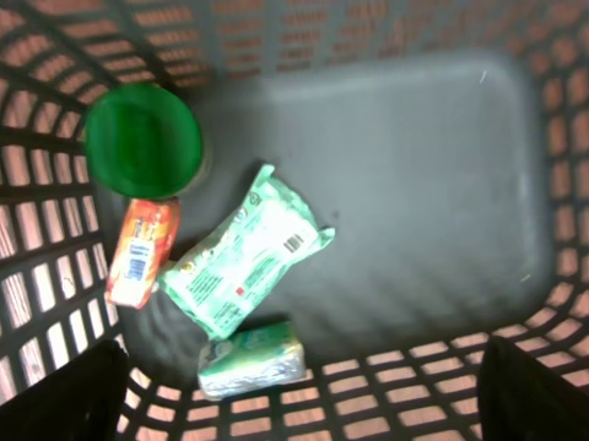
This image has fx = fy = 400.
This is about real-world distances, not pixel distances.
Distance between the spot at pixel 452,396 and the spot at pixel 177,41 please
Answer in a sentence.
=> distance from the spot at pixel 452,396 to the spot at pixel 177,41 is roughly 27.9cm
I need to know which is nearer the camera, the spot at pixel 177,41 or the spot at pixel 587,277. Answer in a sentence.
=> Of the spot at pixel 587,277 and the spot at pixel 177,41, the one nearer the lens is the spot at pixel 177,41.
I'd like the distance from the camera to the spot at pixel 452,396. Answer in a sentence.
=> From where the picture was taken, the spot at pixel 452,396 is about 26.2cm away.
How much is the distance from the spot at pixel 30,169 to the spot at pixel 587,277? Answer in a sentence.
=> The spot at pixel 30,169 and the spot at pixel 587,277 are 38.9cm apart.
What's the camera depth reading for the spot at pixel 30,168? Answer in a sentence.
=> In camera coordinates, the spot at pixel 30,168 has a depth of 22.2cm.
From the camera's point of view, is the spot at pixel 30,169 or the spot at pixel 268,413 farther away? Answer in a sentence.
=> Seen from the camera, of the spot at pixel 268,413 and the spot at pixel 30,169 the further one is the spot at pixel 268,413.
I want to know how far the spot at pixel 144,156 is from the camera. Answer in a sentence.
=> Measured from the camera, the spot at pixel 144,156 is 22.5cm away.
